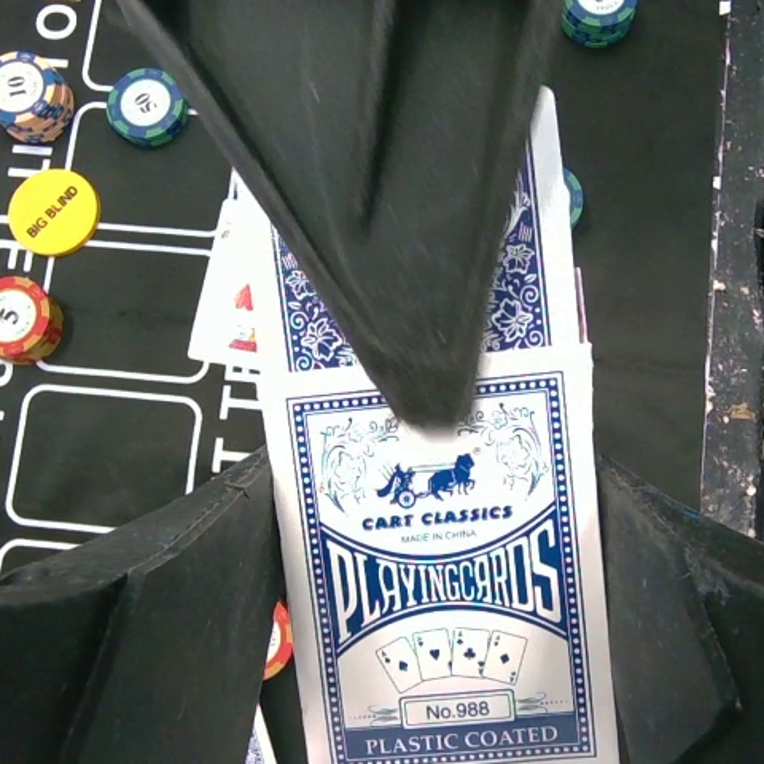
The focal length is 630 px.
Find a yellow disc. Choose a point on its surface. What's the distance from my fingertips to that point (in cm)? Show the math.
Where the fingertips would meet: pixel (438, 463), depth ≈ 14.9 cm
Yellow disc: pixel (54, 210), depth ≈ 32.9 cm
Ahead = object depth - fingertip depth = 32.9 - 14.9 = 18.0 cm
Right of the fingertips ≈ -20.7 cm
Down from the fingertips ≈ -11.2 cm
Total distance = √(ahead² + right² + down²) = √(18.0² + (-20.7)² + (-11.2)²) = 29.6 cm
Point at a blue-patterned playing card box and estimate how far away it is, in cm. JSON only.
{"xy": [443, 588], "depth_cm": 12.1}
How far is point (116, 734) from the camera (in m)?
0.048
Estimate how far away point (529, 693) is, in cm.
12.2
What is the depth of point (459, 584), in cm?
12.1
